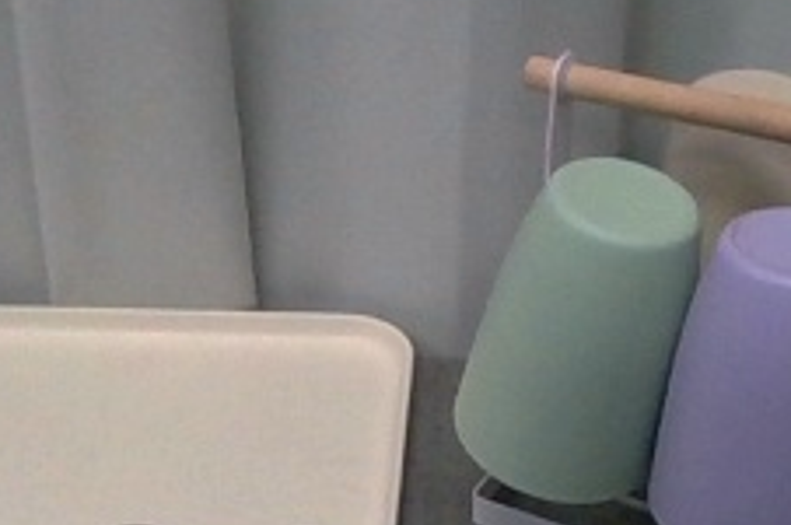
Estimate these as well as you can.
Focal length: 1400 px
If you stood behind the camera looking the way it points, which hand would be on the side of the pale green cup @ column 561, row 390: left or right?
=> right
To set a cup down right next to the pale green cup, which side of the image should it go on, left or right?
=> right
